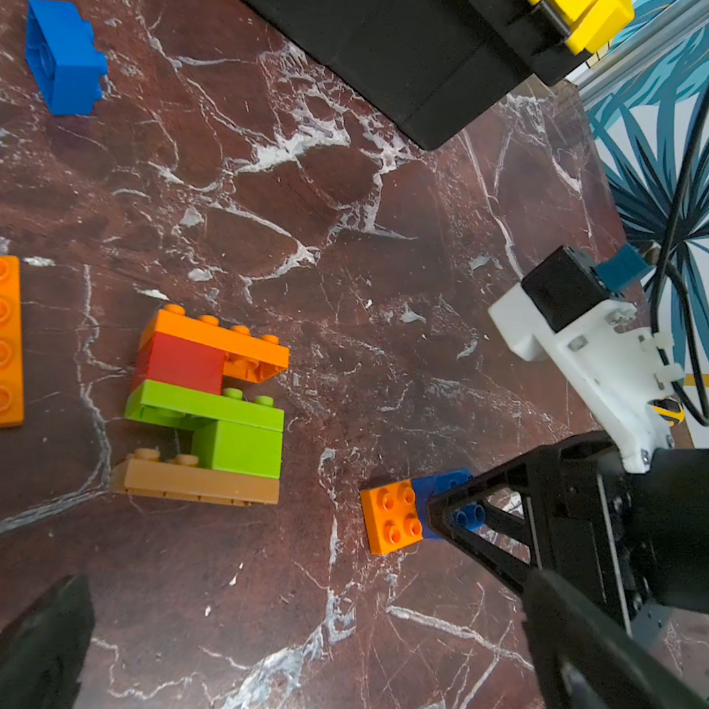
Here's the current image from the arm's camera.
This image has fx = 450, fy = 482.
Input: Once the image is turned upside down by a half-turn rotation, is the orange oblong brick at (256,358) on the left or right of the small blue lego brick at (61,55)?
Output: left
Input: Suppose the lens faces south horizontally: is the small blue lego brick at (61,55) more to the east or west of the image centre?
Output: east
